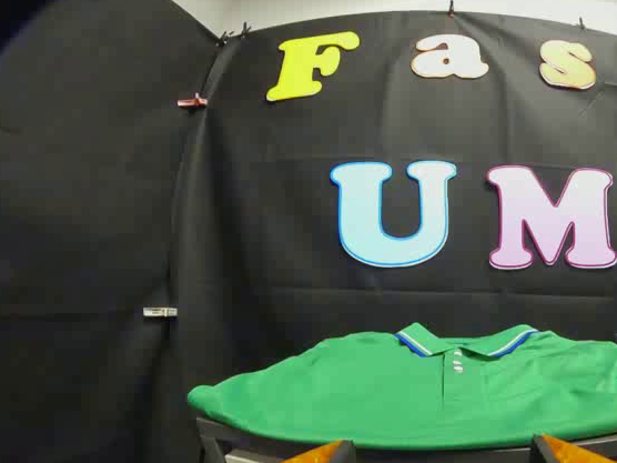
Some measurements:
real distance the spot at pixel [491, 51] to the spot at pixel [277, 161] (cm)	74.8
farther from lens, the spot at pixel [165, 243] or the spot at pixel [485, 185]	spot at pixel [165, 243]
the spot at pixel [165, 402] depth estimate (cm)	96.7
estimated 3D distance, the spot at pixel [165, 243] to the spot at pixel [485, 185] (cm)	93.8
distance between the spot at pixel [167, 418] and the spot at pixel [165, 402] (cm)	5.6
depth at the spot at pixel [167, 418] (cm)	94.5
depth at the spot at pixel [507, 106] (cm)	86.4
